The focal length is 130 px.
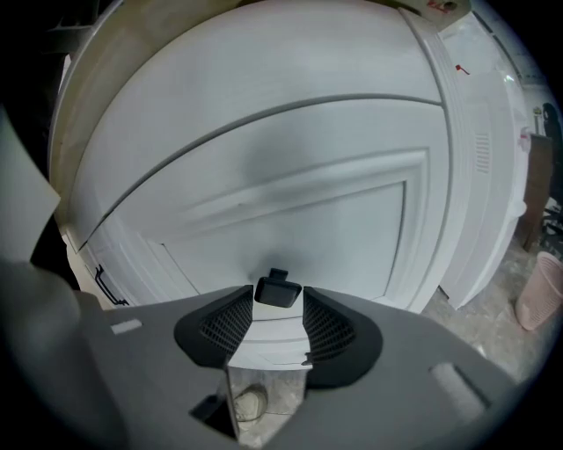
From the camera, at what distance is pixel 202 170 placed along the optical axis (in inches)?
3.06

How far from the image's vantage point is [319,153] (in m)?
0.07

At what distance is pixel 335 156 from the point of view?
7.2cm

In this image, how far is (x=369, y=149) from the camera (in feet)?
0.22

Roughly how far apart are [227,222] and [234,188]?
1.09 inches

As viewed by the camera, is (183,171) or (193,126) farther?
(183,171)

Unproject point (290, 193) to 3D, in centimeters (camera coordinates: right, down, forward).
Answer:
(0.8, -1.8, 8.7)

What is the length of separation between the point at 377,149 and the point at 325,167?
3.8 cm

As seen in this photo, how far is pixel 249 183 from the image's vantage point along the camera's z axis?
0.287 feet

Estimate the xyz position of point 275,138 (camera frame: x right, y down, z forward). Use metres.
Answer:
(-0.002, -0.040, 0.058)

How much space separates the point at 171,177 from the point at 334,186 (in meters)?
0.11

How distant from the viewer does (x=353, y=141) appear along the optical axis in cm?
6.6

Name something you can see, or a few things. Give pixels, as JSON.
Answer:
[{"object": "small dark knob", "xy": [278, 291]}, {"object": "thin dark handle", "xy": [106, 289]}]

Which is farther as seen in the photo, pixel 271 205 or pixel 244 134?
pixel 271 205

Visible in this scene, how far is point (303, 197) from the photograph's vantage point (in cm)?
9.0

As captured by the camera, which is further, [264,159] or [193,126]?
[264,159]

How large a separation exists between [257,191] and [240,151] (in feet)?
0.09

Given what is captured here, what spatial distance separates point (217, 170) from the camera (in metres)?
0.08
